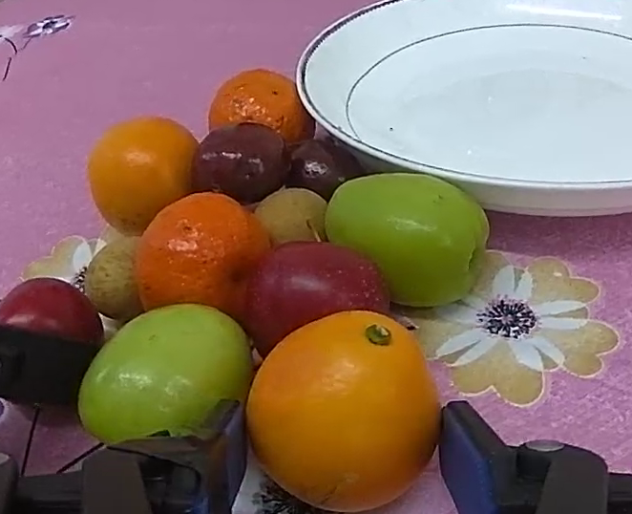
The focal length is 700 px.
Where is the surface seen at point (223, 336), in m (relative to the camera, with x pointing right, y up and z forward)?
(-0.022, -0.019, 0.171)

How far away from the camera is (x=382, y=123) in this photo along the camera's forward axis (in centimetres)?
28.9

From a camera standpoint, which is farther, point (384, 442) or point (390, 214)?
point (390, 214)

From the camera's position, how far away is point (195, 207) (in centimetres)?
20.0

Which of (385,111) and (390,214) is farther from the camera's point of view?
(385,111)

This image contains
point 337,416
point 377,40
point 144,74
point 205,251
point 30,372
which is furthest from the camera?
point 144,74

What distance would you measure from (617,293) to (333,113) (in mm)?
130

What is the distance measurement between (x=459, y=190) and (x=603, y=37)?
180mm

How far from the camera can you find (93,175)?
24.2 centimetres

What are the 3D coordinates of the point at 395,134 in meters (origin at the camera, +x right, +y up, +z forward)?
(0.032, 0.049, 0.283)

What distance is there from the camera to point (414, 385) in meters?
0.131

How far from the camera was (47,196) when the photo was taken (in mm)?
300

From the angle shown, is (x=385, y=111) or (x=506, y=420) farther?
(x=385, y=111)

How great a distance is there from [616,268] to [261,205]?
0.377ft

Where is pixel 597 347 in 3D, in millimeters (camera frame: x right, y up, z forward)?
(79, -26, 189)

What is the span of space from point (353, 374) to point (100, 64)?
35.3cm

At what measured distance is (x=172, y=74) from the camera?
38.6 centimetres

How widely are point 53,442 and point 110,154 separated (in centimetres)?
10.1

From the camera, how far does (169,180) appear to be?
23.4cm

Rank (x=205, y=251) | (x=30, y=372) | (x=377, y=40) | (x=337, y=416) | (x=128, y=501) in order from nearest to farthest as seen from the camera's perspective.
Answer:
(x=128, y=501)
(x=337, y=416)
(x=30, y=372)
(x=205, y=251)
(x=377, y=40)

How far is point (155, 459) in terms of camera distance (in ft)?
0.314

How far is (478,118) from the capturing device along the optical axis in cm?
28.5

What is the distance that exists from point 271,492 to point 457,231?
85 millimetres
